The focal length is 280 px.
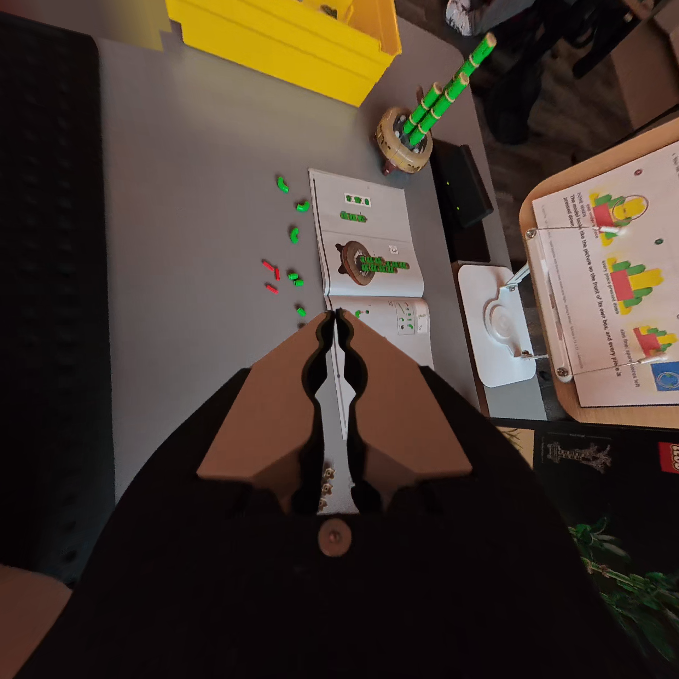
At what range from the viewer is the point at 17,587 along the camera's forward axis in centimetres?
20.9

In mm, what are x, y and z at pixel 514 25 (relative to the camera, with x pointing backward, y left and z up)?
(-2040, -1252, 2245)

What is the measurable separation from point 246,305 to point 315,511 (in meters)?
0.259

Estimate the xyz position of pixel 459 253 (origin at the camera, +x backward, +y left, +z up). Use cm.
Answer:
(-53.5, -22.5, 16.2)

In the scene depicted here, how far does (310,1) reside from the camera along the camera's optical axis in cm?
47.9

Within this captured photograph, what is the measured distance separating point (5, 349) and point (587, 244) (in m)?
0.616

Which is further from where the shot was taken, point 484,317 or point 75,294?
point 484,317

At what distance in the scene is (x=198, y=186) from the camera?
347 millimetres

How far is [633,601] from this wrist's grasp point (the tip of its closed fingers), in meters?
0.350

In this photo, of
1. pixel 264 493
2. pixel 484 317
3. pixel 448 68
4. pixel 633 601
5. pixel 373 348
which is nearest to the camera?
pixel 264 493

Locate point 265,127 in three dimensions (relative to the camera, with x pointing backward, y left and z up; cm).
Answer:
(-40.2, 10.5, 29.9)

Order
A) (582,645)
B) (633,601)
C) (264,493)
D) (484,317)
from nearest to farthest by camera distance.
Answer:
(582,645)
(264,493)
(633,601)
(484,317)

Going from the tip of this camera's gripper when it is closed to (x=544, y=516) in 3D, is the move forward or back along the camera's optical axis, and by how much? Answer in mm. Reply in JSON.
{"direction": "back", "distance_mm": 97}

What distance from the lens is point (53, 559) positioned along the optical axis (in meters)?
0.224

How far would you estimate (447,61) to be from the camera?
63.3 centimetres

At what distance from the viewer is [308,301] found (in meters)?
0.383

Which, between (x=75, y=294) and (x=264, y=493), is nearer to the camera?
(x=264, y=493)

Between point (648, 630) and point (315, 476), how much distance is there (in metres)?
0.304

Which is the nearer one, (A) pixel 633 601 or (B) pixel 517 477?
(B) pixel 517 477

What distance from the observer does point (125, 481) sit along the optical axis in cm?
26.7

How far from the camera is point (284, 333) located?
14.19 inches

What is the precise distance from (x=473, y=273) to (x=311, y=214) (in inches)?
12.69

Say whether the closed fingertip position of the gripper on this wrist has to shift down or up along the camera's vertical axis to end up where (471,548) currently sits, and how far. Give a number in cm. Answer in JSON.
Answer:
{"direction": "down", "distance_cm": 4.9}

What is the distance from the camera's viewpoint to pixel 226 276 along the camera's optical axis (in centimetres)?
34.3

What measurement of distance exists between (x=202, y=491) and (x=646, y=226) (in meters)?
0.493

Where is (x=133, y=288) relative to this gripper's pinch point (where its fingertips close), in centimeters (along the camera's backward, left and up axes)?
(-14.6, 21.5, 4.0)

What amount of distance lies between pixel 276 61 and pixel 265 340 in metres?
0.394
